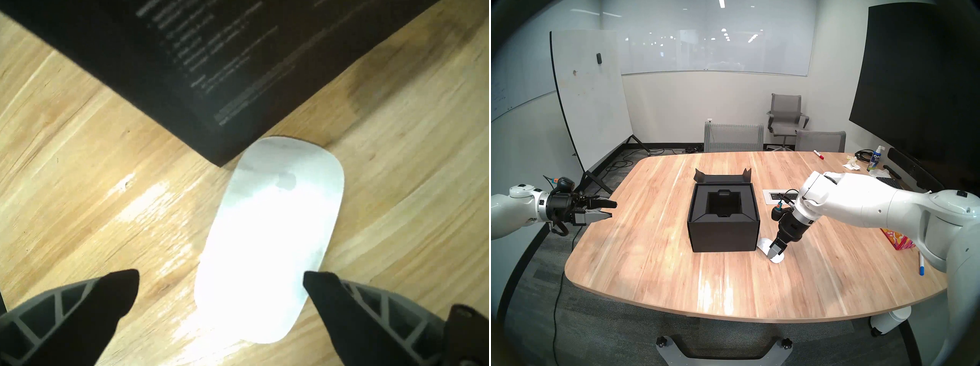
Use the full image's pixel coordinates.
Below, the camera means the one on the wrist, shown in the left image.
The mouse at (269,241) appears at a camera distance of one hundred twenty-nine millimetres.
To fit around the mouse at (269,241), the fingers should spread fifty-eight millimetres.
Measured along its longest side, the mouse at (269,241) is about one hundred ten millimetres.
